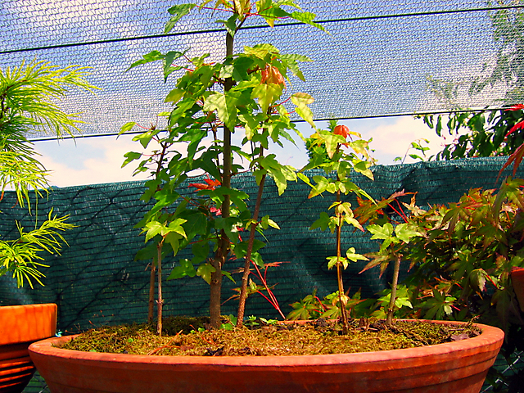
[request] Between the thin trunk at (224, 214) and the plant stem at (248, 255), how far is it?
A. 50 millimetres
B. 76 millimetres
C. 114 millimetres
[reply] A. 50 millimetres
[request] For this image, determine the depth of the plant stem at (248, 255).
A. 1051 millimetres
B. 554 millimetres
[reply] B. 554 millimetres
